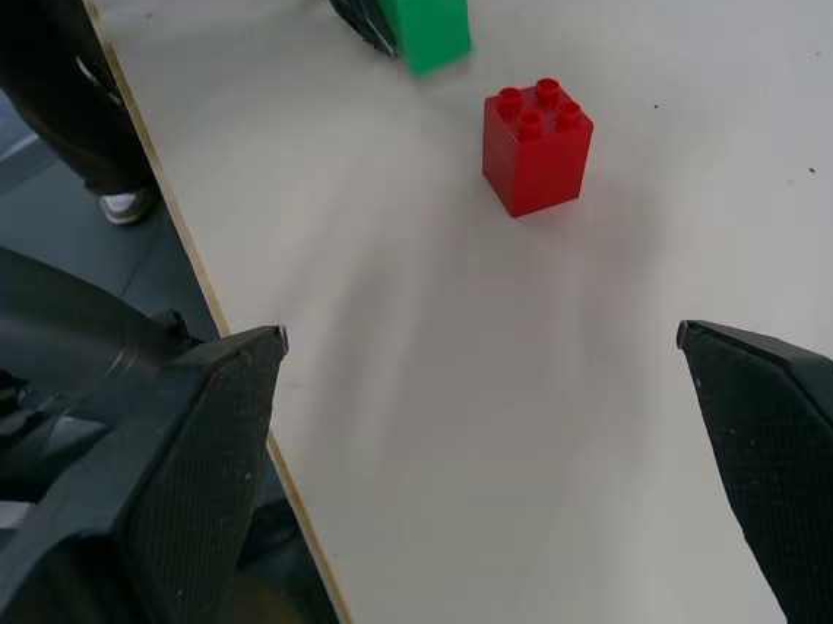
How far off is the green cube @ x=425, y=12 from the red cube @ x=539, y=145? In cm, please. Answer: 10.4
Determine whether the red cube @ x=539, y=145 is narrower than 3 cm. Answer: nope
How far is the red cube @ x=539, y=145 from where the picture was taken? In cm, please. Answer: 20.4
